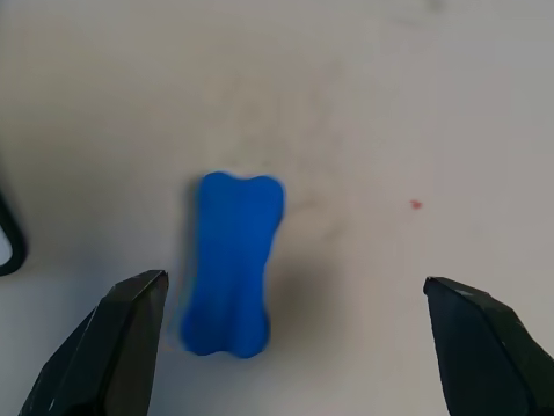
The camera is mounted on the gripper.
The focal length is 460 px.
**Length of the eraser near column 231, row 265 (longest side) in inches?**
2.5 inches.

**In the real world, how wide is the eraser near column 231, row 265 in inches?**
1.3 inches.

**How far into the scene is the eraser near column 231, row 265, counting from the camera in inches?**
6.5 inches.

